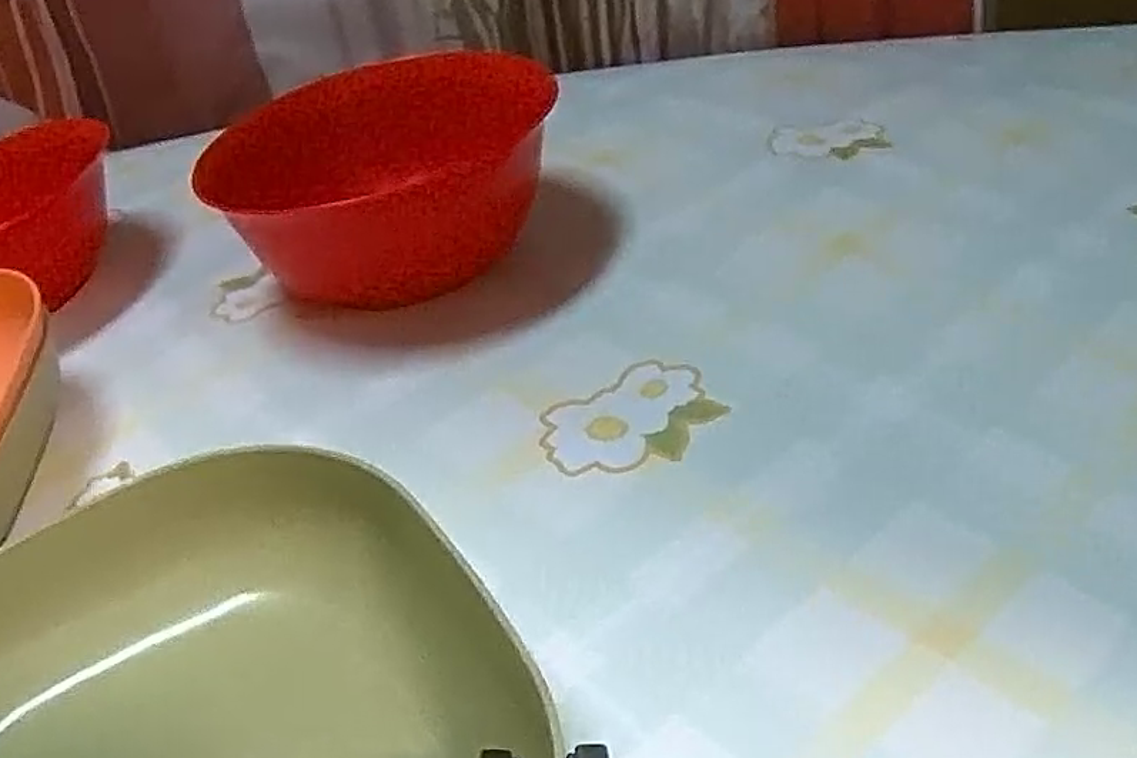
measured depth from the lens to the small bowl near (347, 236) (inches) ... 11.9
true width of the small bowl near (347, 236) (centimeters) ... 9.7
